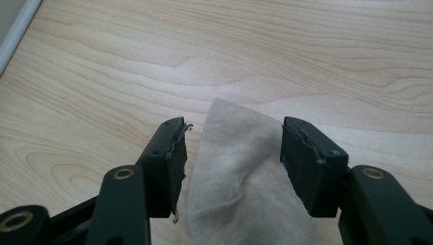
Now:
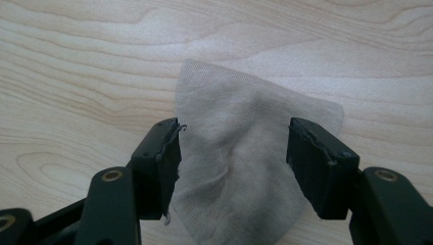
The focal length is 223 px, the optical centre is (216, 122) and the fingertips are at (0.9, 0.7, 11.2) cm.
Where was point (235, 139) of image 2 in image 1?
[250, 169]
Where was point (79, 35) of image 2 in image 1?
[128, 71]
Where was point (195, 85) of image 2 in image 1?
[221, 119]
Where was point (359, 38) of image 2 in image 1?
[362, 97]
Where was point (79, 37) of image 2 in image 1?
[127, 72]
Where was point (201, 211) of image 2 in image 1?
[213, 233]
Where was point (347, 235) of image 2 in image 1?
out of view
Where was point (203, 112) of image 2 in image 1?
[226, 142]
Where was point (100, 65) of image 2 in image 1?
[140, 96]
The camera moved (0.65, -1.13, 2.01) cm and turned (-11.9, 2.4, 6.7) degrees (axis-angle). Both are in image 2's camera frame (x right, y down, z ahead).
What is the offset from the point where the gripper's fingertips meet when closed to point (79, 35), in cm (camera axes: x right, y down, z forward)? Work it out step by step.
Match in image 1: (128, 71)
Lens distortion: small
With the camera's turn undone = (128, 71) rotated by (11.9, -2.4, -6.7) degrees = (102, 30)
Shift in x = 102 - 79 = 23 px
Pixels from centre = 102 - 216 = -114 px
Depth = (focal length × move right - pixels from centre × move ahead) / shift = (223 × 0.65 - (-114) × 2.01) / 23 = (144.95 - (-229.14)) / 23 = 374.09 / 23 = 16.3 cm
Right of the camera = (x - centre x) × depth / focal length = (79 - 216) × 16.3 / 223 = -10.0 cm
Down from the camera = (y - centre y) × depth / focal length = (35 - 122) × 16.3 / 223 = -6.4 cm
Offset = (right, down, depth) - fingertips = (-10.0, -6.4, 16.3) - (0.9, 0.7, 11.2) = (-10.9, -7.1, 5.1) cm
Would the fingertips close on that exact spot? no
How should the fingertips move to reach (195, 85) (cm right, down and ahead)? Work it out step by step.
Match in image 1: (221, 119)
Lens distortion: small
With the camera's turn undone = (221, 119) rotated by (11.9, -2.4, -6.7) degrees = (208, 72)
Shift in x = 208 - 195 = 13 px
Pixels from centre = 208 - 216 = -8 px
Depth = (focal length × move right - pixels from centre × move ahead) / shift = (223 × 0.65 - (-8) × 2.01) / 13 = (144.95 - (-16.08)) / 13 = 161.03 / 13 = 12.4 cm
Right of the camera = (x - centre x) × depth / focal length = (195 - 216) × 12.4 / 223 = -1.2 cm
Down from the camera = (y - centre y) × depth / focal length = (85 - 122) × 12.4 / 223 = -2.1 cm
Offset = (right, down, depth) - fingertips = (-1.2, -2.1, 12.4) - (0.9, 0.7, 11.2) = (-2.1, -2.8, 1.2) cm
Would the fingertips close on that exact spot? no
